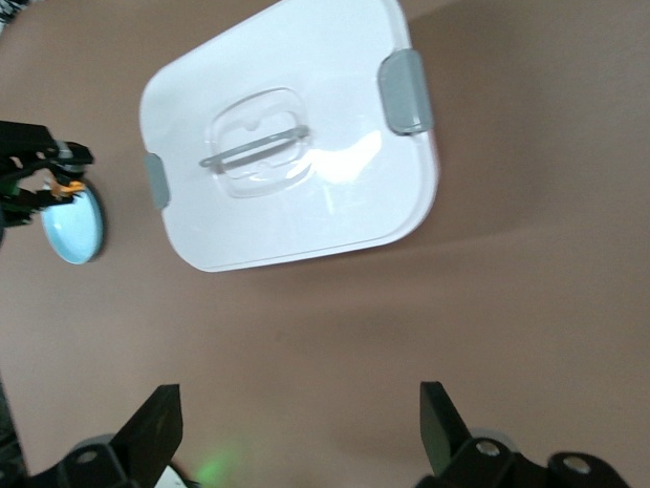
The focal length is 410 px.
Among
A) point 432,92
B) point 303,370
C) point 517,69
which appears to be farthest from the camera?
point 303,370

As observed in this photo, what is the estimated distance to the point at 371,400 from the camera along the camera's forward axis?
57.8 cm

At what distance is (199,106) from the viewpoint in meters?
0.43

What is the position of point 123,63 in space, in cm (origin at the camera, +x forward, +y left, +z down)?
(68.7, 34.4, -30.8)

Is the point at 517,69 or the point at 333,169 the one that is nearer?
the point at 333,169

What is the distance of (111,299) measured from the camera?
0.83 meters

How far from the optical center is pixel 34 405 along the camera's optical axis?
109.0 cm

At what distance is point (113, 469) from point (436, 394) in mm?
96

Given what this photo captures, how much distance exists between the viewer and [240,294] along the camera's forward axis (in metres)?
0.66

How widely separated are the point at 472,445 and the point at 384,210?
0.26 m

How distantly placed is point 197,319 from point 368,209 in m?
0.47

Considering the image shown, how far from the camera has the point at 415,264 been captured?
51.1 cm

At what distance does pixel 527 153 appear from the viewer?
43.0cm

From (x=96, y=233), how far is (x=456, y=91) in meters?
0.70

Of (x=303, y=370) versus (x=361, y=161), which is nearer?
(x=361, y=161)

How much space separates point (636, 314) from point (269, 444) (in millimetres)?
568

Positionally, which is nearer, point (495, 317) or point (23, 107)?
point (495, 317)

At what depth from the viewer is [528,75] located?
416 millimetres

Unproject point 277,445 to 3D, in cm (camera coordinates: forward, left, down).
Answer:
(68.3, 8.0, 34.0)

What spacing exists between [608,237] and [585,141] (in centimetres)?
10.1

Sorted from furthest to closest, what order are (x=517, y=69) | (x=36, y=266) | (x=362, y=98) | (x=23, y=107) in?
1. (x=36, y=266)
2. (x=23, y=107)
3. (x=517, y=69)
4. (x=362, y=98)

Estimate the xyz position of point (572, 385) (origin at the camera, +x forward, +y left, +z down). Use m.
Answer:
(0.448, -0.277, 0.158)

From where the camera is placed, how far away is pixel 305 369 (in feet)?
2.04
